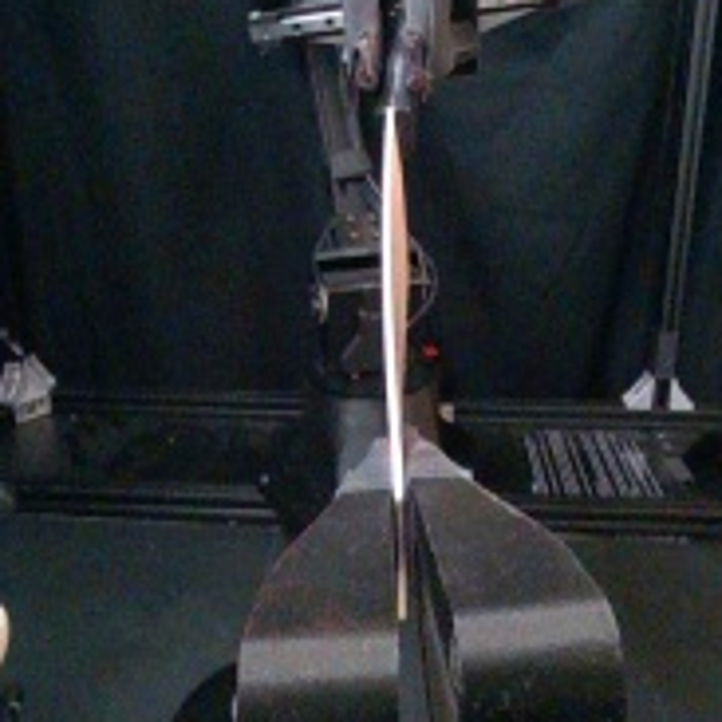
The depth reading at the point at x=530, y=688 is 7.1 cm.
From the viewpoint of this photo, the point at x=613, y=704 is 7.0 cm away.
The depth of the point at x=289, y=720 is 7.1 cm.
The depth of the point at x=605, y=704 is 7.0 cm.
